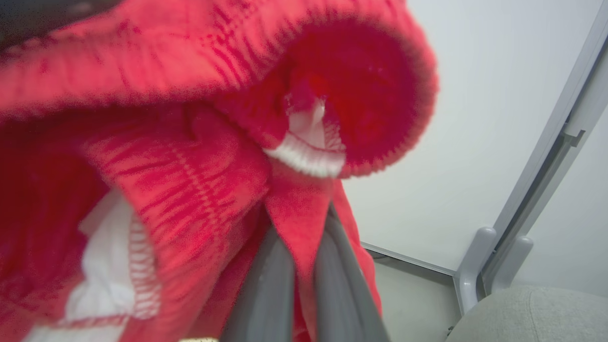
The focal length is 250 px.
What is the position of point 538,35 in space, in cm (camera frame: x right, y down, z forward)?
(40.9, -23.7, 39.6)

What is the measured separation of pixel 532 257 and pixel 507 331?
0.405 meters

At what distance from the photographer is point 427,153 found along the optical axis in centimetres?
55.0

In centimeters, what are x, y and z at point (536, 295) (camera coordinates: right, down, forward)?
(30.7, 16.5, 30.7)

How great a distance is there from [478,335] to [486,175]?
1.104ft

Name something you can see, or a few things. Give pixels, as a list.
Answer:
- clothing (188, 62)

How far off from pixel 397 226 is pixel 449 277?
0.264 meters

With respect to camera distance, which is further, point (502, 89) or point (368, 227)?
point (368, 227)

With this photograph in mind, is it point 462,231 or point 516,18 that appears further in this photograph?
point 462,231

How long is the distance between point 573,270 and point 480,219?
246 mm

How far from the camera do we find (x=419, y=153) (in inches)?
21.79

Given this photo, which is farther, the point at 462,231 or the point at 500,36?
the point at 462,231

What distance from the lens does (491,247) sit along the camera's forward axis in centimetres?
58.7

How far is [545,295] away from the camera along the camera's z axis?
0.303 m

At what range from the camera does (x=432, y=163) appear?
21.87 inches

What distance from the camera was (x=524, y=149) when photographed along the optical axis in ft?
1.562

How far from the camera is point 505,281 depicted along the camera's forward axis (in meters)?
0.598

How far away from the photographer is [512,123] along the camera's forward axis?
18.33 inches
